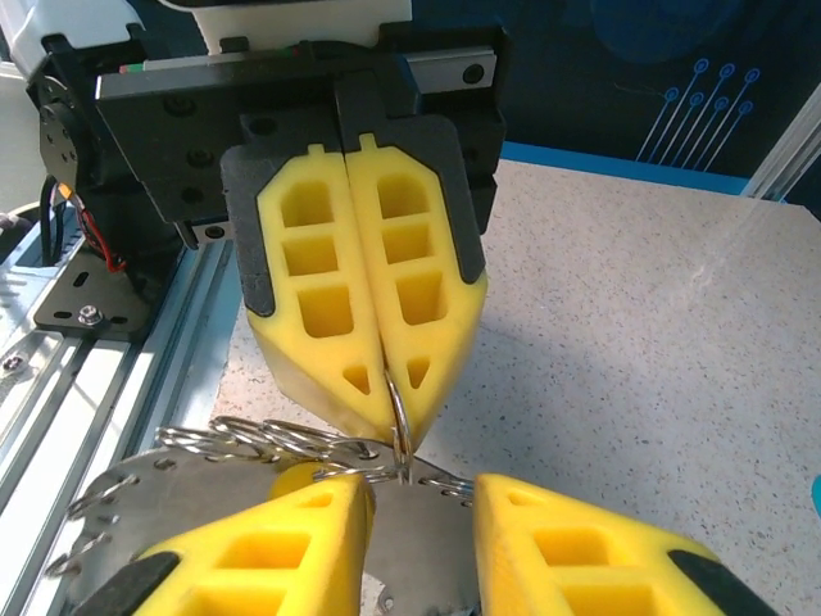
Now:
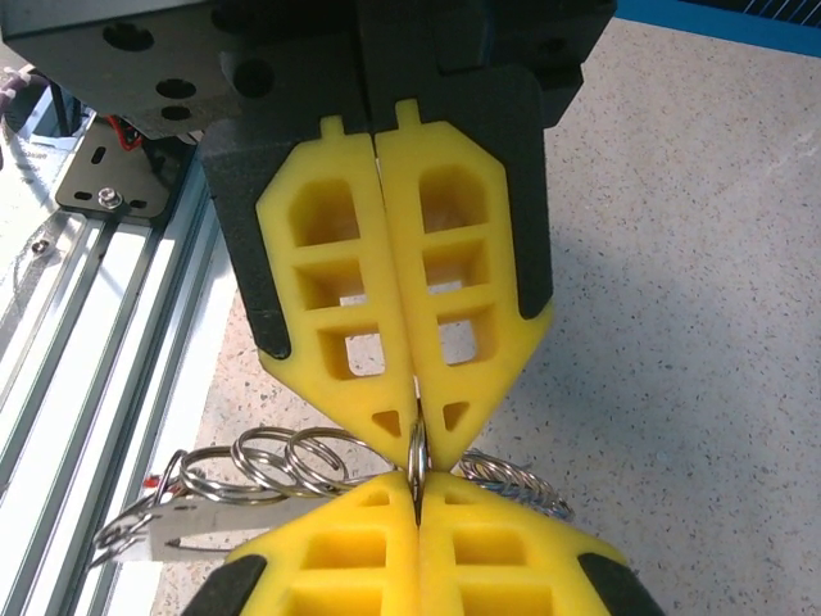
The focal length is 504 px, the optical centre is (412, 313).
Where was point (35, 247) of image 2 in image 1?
[7, 364]
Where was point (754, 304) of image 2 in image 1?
[707, 381]
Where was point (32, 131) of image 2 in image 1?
[14, 263]
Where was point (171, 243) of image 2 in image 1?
[149, 356]
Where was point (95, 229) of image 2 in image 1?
[72, 346]
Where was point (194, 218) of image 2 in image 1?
[172, 333]
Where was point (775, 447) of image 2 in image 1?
[763, 511]
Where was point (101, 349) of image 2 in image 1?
[70, 464]
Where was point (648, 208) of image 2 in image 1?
[595, 305]
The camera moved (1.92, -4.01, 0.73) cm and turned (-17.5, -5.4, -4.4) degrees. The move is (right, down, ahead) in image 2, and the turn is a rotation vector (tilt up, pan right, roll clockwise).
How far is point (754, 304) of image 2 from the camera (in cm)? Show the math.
Same point in image 1: (707, 381)
Lens distortion: small
Corrected for the turn = (707, 381) rotated by (17.5, 5.4, 4.4) degrees = (774, 251)
Parallax in y = 251 - 304 = -53 px
Pixels from centre = 251 - 313 = -62 px
Depth = (focal length × move down - pixels from centre × move ahead) / parallax = (504 × (-4.01) - (-62) × 0.73) / (-53) = (-2021.04 - (-45.26)) / (-53) = -1975.78 / (-53) = 37.3 cm
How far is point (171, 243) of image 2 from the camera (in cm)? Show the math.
Same point in image 1: (149, 356)
Lens distortion: small
Corrected for the turn = (149, 356) rotated by (17.5, 5.4, 4.4) degrees = (204, 183)
Parallax in y = 183 - 243 = -60 px
Pixels from centre = 183 - 313 = -130 px
Depth = (focal length × move down - pixels from centre × move ahead) / parallax = (504 × (-4.01) - (-130) × 0.73) / (-60) = (-2021.04 - (-94.9)) / (-60) = -1926.14 / (-60) = 32.1 cm
